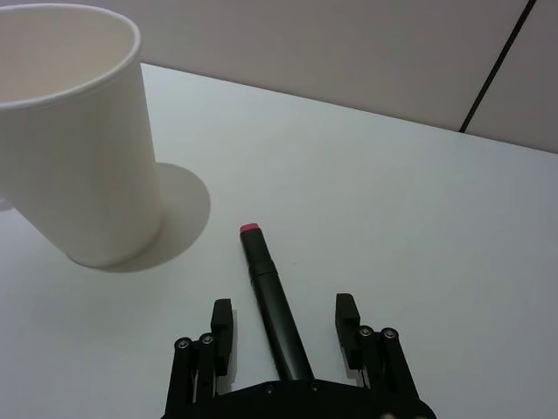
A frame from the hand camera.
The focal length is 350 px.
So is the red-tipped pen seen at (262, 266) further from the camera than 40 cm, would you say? no
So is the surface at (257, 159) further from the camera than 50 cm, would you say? no
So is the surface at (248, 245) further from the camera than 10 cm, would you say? yes
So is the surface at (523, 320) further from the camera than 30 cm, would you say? no
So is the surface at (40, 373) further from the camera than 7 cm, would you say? yes
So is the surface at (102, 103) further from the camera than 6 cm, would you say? yes
